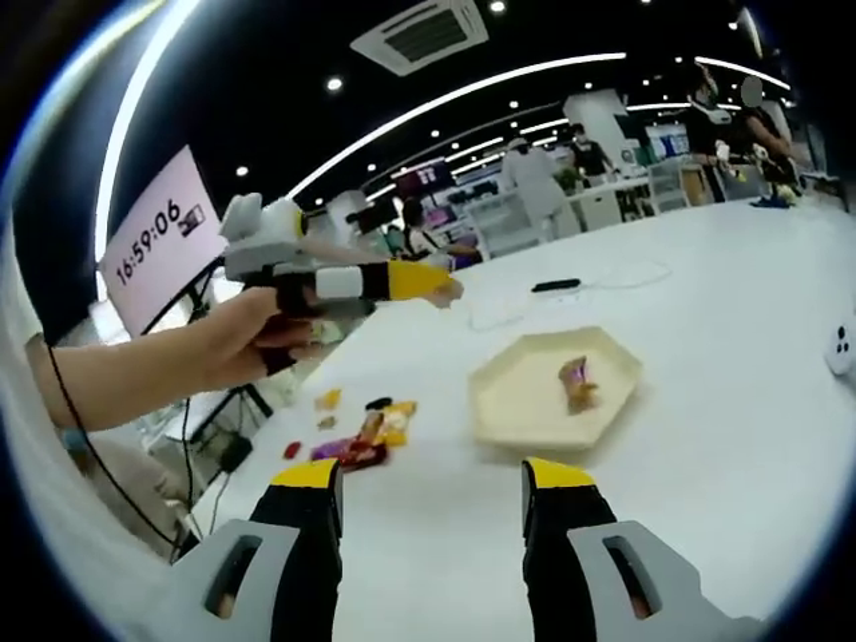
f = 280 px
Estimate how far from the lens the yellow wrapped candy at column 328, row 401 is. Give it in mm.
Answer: 523 millimetres.
